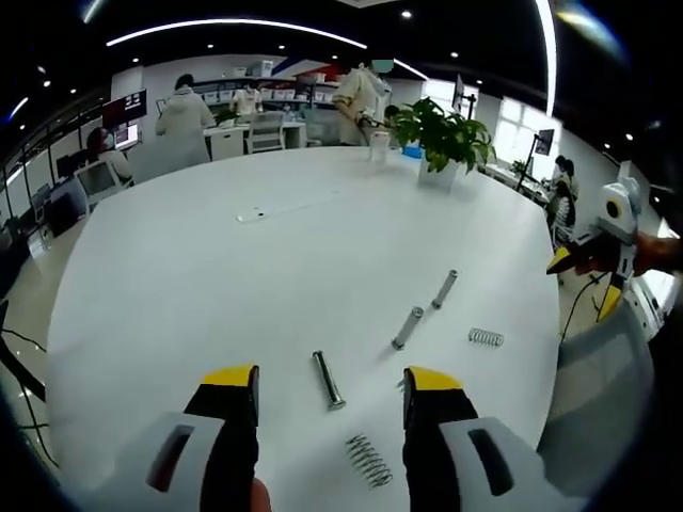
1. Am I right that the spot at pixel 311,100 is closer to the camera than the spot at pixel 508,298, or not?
no
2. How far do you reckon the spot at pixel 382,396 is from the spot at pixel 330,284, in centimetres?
16
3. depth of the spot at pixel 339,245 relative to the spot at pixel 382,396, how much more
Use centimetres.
18
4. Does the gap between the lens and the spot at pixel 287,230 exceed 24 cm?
yes
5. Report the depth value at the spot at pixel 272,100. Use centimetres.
389
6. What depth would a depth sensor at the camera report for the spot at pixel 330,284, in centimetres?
30
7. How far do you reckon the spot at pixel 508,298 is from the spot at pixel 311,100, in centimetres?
452
